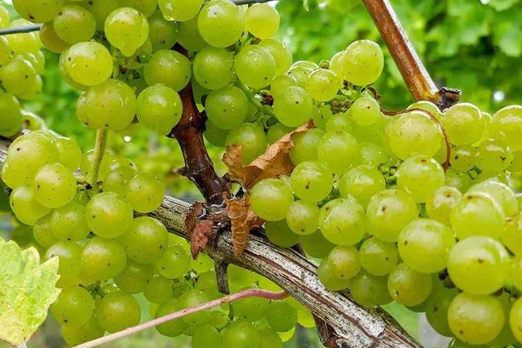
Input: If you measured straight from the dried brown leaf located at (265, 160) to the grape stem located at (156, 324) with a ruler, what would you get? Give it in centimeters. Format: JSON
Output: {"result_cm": 5.0}
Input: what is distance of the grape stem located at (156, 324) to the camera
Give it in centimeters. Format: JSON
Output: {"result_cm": 17.9}
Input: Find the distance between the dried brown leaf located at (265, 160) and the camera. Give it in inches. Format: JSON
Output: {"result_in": 7.1}
